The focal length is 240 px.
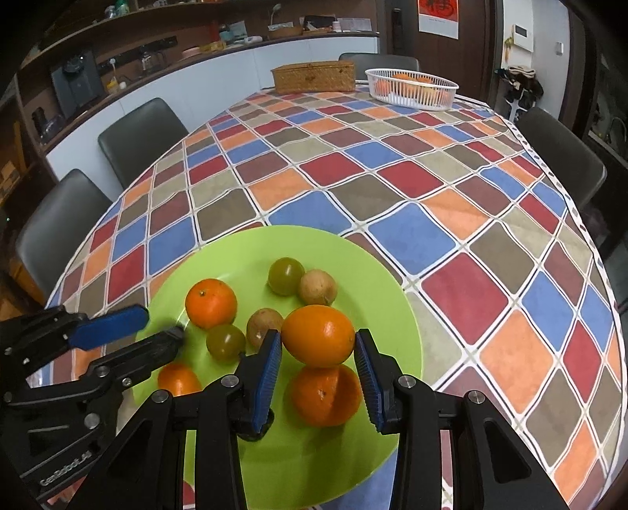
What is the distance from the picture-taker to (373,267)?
0.179m

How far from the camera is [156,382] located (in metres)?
0.140

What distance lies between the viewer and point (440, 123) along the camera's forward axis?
0.399 metres

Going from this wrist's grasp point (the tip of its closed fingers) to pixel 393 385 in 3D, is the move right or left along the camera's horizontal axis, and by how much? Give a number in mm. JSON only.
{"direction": "right", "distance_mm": 26}

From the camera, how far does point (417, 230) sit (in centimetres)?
22.3

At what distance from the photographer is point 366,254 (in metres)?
0.186

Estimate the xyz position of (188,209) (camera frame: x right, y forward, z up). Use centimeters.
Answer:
(-17.5, 28.6, 8.2)

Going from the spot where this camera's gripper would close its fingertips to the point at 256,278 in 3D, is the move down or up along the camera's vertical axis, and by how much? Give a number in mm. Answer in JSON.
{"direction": "up", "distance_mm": 30}

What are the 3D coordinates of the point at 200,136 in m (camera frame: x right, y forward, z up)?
(-0.287, 0.475, 0.327)

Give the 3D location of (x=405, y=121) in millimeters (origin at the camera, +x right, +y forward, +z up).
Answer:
(179, 402, 305)

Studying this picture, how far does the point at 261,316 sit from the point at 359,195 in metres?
0.178

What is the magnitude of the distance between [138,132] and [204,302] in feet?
3.217

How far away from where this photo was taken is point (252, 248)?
206 millimetres

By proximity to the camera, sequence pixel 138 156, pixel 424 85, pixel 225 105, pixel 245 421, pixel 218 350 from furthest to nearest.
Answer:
1. pixel 225 105
2. pixel 138 156
3. pixel 424 85
4. pixel 218 350
5. pixel 245 421

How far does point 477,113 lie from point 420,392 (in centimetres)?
76.5

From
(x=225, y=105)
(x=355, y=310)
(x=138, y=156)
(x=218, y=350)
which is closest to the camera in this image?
(x=218, y=350)

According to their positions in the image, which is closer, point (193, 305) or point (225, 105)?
point (193, 305)

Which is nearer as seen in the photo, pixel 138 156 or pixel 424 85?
pixel 424 85

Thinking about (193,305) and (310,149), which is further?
(310,149)

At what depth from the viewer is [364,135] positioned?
0.361 metres

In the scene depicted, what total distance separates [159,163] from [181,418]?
22.11 inches

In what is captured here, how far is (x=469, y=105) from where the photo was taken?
532 mm

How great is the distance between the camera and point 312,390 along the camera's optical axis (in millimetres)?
116

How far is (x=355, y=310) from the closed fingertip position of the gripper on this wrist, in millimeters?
48

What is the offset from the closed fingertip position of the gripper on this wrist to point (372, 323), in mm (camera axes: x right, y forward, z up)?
(36, 30, 1)

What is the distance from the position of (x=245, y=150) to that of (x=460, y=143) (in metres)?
0.388

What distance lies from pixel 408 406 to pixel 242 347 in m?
0.117
